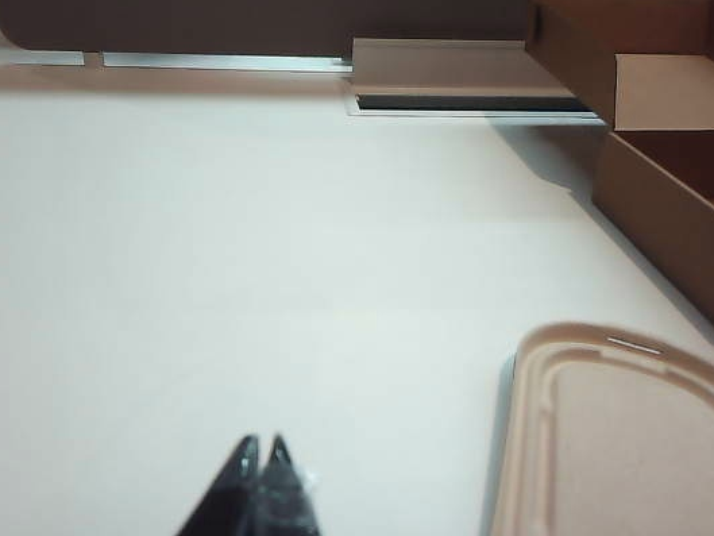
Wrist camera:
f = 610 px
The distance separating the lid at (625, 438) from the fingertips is 10.0 in.
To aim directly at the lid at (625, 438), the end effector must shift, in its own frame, down.
